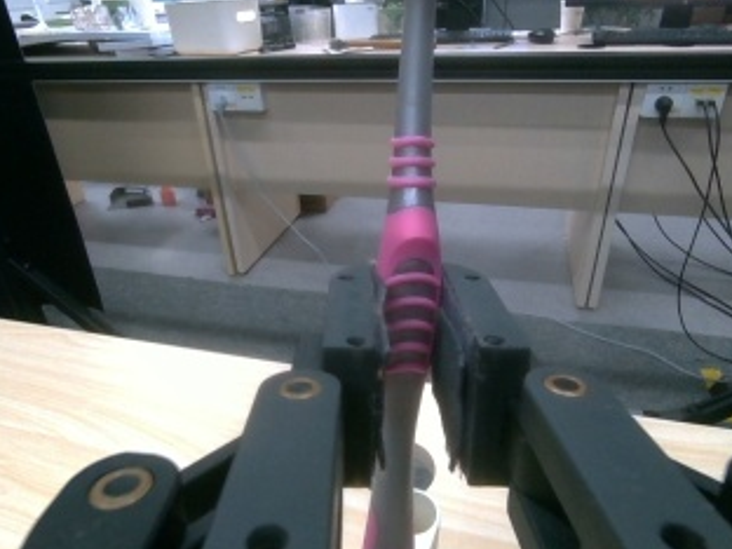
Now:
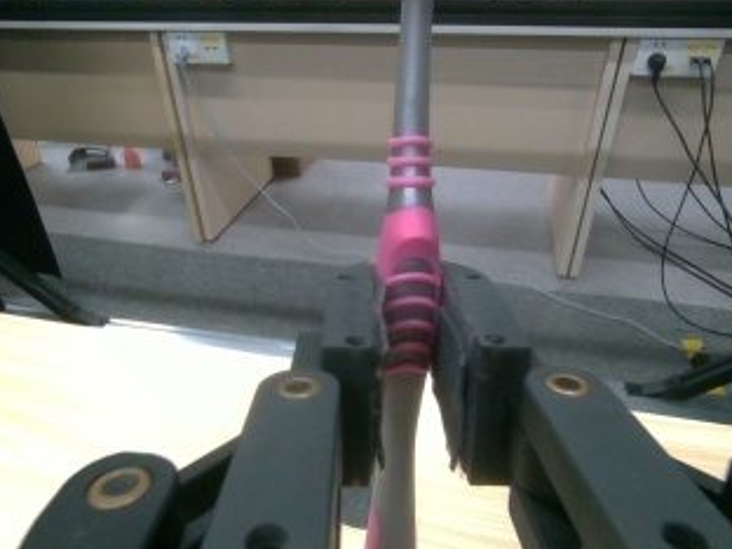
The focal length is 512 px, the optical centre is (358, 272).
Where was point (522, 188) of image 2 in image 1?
[540, 223]
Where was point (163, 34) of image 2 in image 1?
[203, 85]
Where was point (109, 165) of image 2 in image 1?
[146, 203]
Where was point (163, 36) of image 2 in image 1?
[203, 87]
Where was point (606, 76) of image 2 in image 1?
[616, 118]
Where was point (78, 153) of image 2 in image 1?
[118, 192]
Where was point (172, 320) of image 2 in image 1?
[206, 348]
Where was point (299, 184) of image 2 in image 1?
[325, 219]
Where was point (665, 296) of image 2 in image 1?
[682, 327]
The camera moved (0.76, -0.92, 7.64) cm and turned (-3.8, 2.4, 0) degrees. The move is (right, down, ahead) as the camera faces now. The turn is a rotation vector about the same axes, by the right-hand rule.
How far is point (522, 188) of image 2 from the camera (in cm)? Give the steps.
In image 1: (540, 223)
Lens distortion: small
Without the rotation = (540, 223) rotated by (3.8, -2.4, 0) degrees = (518, 189)
Parallax in x = 518 - 522 = -4 px, too small to triangulate
Estimated depth ≈ 209.3 cm
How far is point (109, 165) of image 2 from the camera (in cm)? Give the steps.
In image 1: (146, 203)
Lens distortion: small
Without the rotation = (146, 203) rotated by (3.8, -2.4, 0) degrees = (118, 166)
Parallax in x = 118 - 109 = 9 px, too small to triangulate
Estimated depth ≈ 236.8 cm
